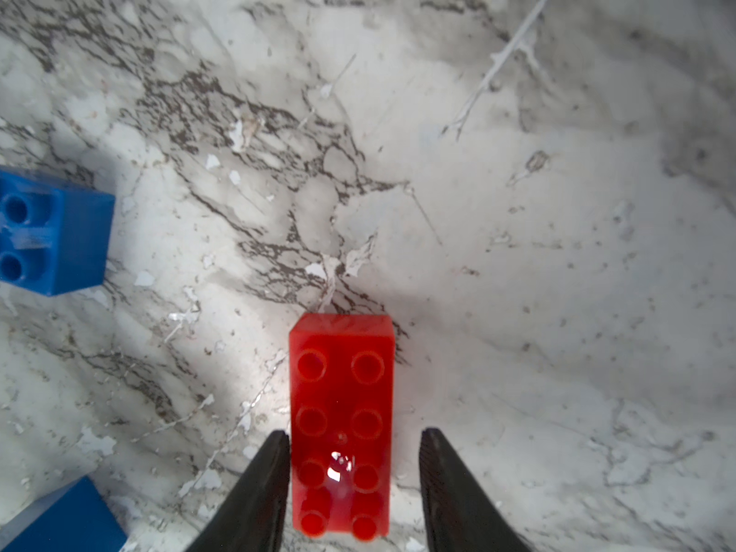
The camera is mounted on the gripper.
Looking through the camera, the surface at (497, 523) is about 0.06 meters away.
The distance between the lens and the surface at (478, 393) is 0.11 meters.
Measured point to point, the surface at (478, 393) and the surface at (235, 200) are 0.11 meters apart.
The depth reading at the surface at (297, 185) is 0.10 meters.
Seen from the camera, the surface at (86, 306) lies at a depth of 0.11 meters.
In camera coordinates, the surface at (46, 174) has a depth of 0.10 meters.
